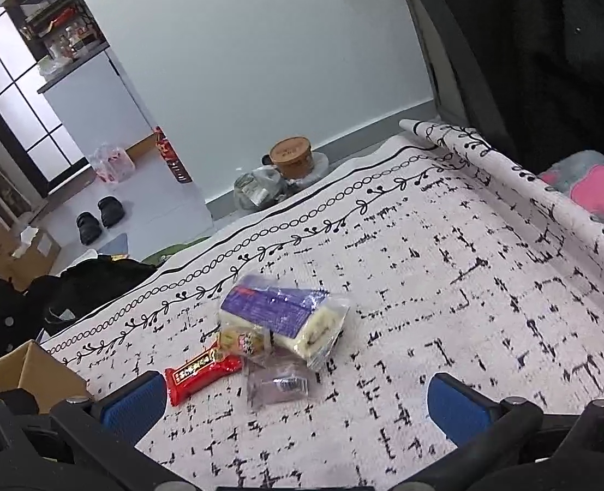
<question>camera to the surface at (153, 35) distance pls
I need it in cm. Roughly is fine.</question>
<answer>about 103 centimeters</answer>
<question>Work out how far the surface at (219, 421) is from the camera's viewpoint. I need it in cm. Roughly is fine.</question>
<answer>about 27 centimeters</answer>
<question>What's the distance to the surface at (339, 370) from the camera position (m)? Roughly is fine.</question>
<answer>about 0.26 meters</answer>
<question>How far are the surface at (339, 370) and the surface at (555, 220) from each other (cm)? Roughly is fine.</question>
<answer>about 17 centimeters</answer>
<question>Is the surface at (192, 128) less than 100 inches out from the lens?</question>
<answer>yes</answer>
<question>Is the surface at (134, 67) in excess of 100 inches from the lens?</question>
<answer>no</answer>
